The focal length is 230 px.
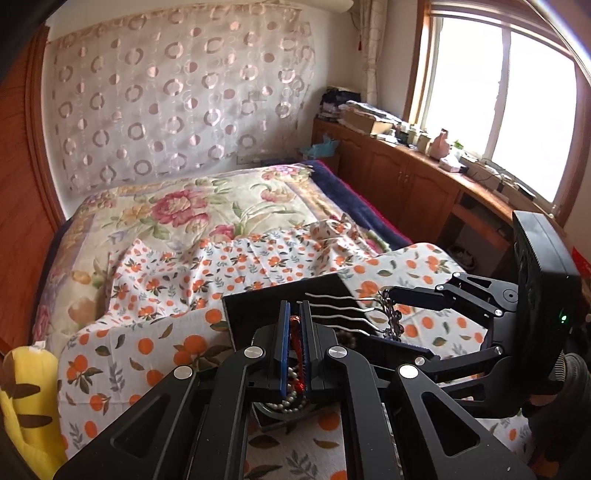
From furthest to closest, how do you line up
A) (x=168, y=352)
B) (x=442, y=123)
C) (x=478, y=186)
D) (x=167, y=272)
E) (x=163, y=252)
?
(x=442, y=123)
(x=478, y=186)
(x=163, y=252)
(x=167, y=272)
(x=168, y=352)

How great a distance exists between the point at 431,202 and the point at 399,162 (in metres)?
0.35

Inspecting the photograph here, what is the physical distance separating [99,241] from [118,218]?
7.10 inches

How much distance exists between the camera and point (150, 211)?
86.2cm

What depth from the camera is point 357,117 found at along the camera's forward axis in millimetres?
1520

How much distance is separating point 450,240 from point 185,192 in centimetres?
170.6

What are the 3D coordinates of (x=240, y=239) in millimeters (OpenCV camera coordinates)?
(-193, -43, 782)

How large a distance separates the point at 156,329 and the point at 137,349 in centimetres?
3.6

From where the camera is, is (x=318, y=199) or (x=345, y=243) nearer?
(x=345, y=243)

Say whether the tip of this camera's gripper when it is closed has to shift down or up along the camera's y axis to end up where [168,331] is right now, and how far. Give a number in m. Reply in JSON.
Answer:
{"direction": "down", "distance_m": 0.059}

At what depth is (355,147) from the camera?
162.7 cm

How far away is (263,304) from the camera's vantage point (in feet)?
0.74

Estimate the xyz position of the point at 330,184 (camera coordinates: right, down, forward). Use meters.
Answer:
(0.193, -0.364, 1.200)

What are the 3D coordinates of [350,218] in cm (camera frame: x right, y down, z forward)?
(23.3, -13.8, 92.9)

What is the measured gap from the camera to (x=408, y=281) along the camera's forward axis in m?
0.33

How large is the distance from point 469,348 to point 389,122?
1720 mm

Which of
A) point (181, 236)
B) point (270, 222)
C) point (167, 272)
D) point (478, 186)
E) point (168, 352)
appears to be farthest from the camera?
point (478, 186)

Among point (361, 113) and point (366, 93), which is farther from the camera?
point (366, 93)

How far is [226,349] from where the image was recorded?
22.2cm

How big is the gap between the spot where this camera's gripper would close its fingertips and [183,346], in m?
0.17

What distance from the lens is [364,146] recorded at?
1544 mm

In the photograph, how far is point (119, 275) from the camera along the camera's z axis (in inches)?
19.59

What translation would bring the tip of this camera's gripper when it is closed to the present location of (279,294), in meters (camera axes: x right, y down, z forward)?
(-0.016, 0.009, 0.099)

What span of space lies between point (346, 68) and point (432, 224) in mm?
1730

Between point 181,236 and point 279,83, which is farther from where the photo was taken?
point 279,83

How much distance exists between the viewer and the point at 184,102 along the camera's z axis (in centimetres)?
133.0

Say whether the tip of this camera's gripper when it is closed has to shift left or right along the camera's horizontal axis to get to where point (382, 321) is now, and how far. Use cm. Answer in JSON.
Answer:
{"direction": "right", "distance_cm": 11.3}
